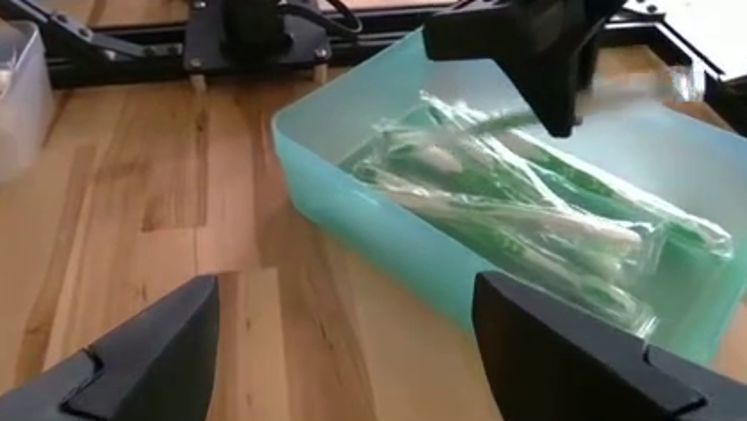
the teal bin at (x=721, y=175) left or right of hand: right
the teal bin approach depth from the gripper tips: 23 cm
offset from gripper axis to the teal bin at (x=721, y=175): 24 cm to the right, then 5 cm down
